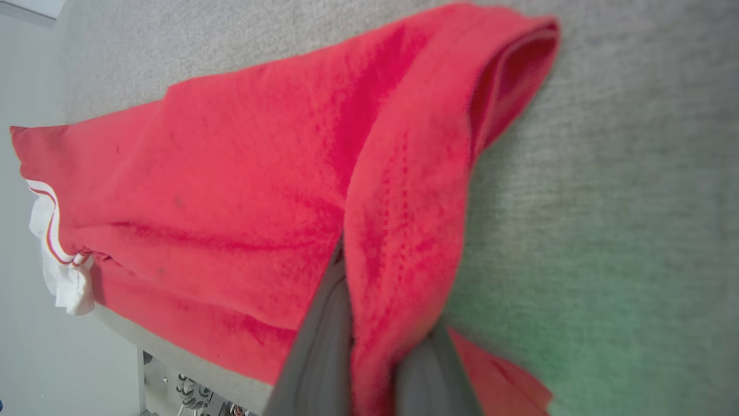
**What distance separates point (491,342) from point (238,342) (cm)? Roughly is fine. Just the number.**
12

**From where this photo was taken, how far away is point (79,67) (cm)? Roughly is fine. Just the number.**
24

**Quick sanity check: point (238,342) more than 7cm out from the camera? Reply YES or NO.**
YES

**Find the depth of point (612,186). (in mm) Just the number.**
69

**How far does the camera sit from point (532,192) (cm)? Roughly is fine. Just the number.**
8

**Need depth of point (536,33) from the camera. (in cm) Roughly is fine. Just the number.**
7

